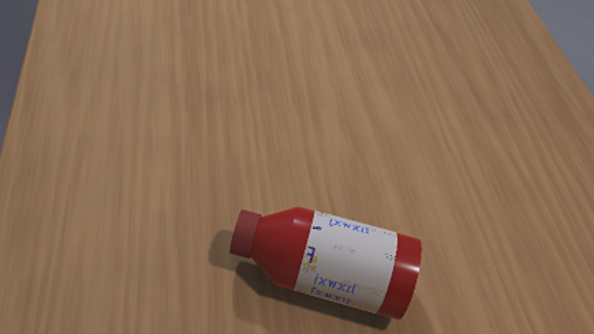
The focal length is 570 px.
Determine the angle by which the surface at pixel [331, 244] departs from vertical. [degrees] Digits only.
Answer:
72
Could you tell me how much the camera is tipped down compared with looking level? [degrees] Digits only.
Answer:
47
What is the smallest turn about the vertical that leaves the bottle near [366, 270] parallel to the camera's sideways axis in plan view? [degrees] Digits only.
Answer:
12
